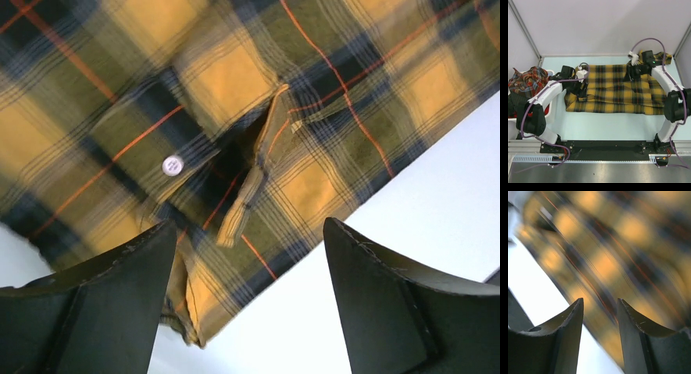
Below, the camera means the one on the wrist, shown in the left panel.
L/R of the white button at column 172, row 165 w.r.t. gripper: Left.
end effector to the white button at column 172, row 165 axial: 6.0 cm.
